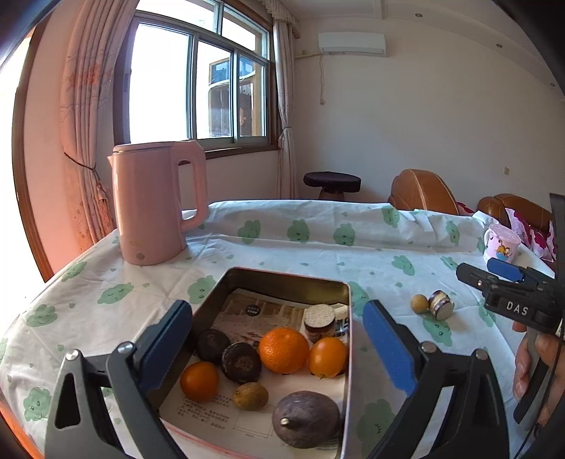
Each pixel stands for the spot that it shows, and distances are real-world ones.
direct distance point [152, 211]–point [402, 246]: 0.484 m
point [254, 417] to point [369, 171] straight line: 2.580 m
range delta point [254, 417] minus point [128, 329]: -0.071 m
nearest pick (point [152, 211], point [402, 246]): point [152, 211]
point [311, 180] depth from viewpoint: 2.038 m
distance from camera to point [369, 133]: 2.077 m
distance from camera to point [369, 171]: 2.259 m
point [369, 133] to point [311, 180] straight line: 0.949 m
